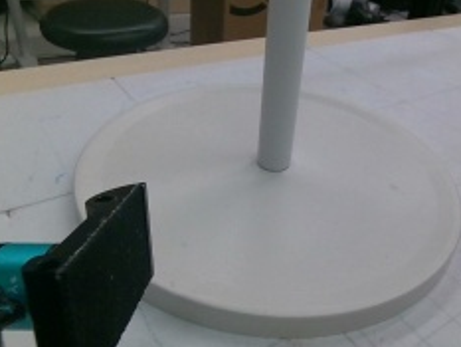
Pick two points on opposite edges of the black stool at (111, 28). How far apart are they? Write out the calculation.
Real size ≈ 30.3 cm
Opposite edges: (40, 28), (167, 28)
Apparent size = 167 - 40 = 127 px
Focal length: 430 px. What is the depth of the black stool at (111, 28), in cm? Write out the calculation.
Depth = focal length × real size / apparent size = 430 × 30.3 / 127 = 102.6 cm
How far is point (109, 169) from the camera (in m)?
0.23
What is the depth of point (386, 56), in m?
0.46
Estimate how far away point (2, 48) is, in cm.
176.7
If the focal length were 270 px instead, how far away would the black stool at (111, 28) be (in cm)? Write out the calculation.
Depth = focal length × real size / apparent size = 270 × 30.3 / 127 = 64.4 cm
